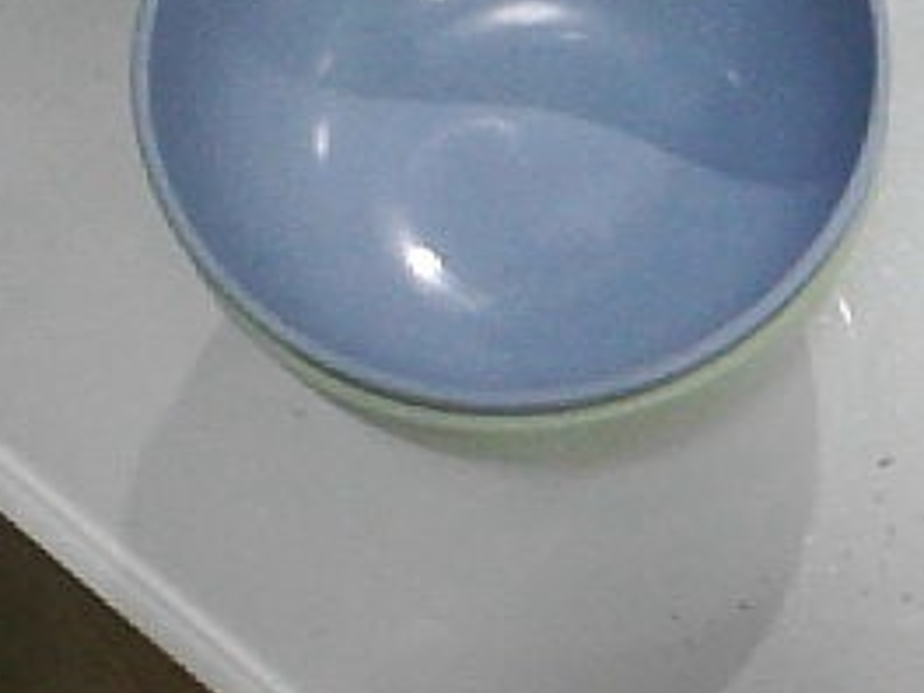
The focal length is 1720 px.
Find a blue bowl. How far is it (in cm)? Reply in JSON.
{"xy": [512, 26], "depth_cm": 36.8}
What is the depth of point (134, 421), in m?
0.360
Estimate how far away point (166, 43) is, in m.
0.311
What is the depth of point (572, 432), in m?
0.300
